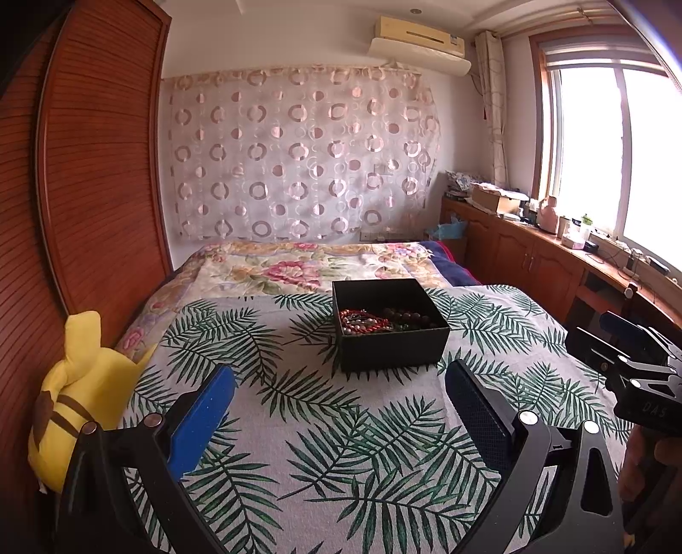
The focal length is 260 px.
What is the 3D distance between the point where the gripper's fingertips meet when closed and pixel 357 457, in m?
0.140

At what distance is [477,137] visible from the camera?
6.302ft

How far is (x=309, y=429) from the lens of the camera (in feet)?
0.756

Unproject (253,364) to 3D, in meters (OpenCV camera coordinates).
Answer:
(-0.109, 0.093, 0.306)

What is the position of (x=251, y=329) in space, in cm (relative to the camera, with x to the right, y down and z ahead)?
(-13.0, 5.8, 36.7)

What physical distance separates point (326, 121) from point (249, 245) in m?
1.198

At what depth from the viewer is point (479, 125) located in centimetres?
186.7

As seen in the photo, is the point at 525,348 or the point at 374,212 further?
the point at 374,212

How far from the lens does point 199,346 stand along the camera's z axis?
0.328m

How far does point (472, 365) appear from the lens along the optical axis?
0.303 m

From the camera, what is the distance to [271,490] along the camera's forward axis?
0.169 meters

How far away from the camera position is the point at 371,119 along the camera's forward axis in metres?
1.788

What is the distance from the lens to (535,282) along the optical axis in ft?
4.059

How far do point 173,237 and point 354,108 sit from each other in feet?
6.188

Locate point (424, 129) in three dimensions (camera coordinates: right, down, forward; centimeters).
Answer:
(72.2, -137.6, 186.0)

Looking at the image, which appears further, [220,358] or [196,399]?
[220,358]

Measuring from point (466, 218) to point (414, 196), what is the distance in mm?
508

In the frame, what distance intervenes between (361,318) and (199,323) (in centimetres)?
25.4

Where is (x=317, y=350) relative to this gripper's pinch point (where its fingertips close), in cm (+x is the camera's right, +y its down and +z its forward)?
(-2.9, 4.4, 20.4)

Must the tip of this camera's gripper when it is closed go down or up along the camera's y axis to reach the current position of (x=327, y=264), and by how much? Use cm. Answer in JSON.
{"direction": "up", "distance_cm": 16.7}

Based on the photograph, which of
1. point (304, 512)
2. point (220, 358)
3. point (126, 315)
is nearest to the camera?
point (304, 512)

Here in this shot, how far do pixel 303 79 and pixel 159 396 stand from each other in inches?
87.37

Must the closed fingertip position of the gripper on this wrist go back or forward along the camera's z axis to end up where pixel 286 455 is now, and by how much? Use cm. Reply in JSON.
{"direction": "forward", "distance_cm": 7.2}

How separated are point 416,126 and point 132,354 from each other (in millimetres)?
2373

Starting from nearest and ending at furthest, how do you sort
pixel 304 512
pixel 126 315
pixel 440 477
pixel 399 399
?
pixel 304 512
pixel 440 477
pixel 399 399
pixel 126 315

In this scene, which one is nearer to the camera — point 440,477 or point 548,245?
point 440,477

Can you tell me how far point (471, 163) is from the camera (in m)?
2.046
